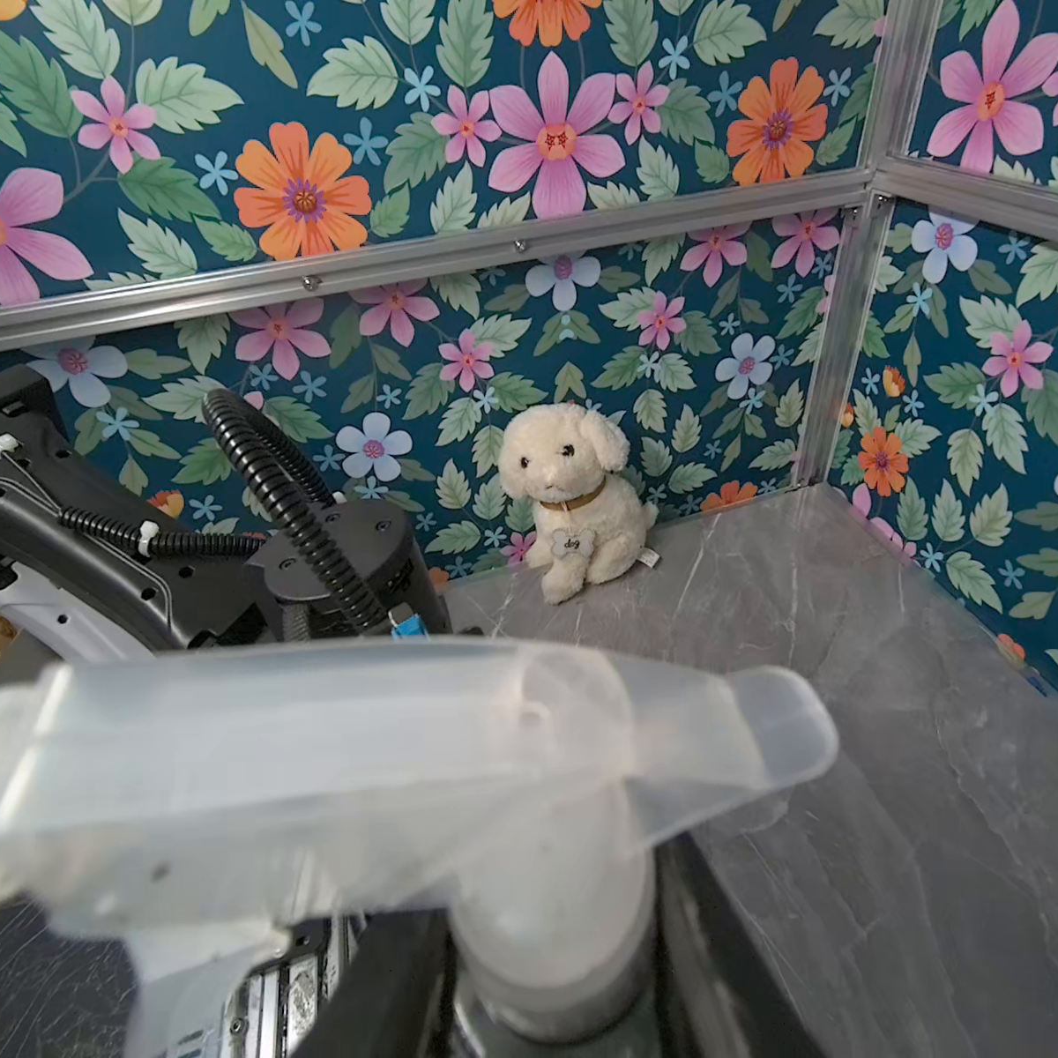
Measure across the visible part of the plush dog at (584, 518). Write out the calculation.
Physical size: about 22.3 cm
Edges: (536, 407), (610, 579)
Size in pixels = sqrt((610 - 536)^2 + (579 - 407)^2) = 187 px
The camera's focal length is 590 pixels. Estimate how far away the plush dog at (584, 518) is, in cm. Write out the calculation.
Distance = focal length * physical size / size in pixels = 590 * 22.3 / 187 = 70.4 cm
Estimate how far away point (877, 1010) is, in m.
0.43
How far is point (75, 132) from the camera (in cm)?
48.5
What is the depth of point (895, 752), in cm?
57.7
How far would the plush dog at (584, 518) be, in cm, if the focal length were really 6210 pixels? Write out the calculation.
Distance = focal length * physical size / size in pixels = 6210 * 22.3 / 187 = 740.6 cm
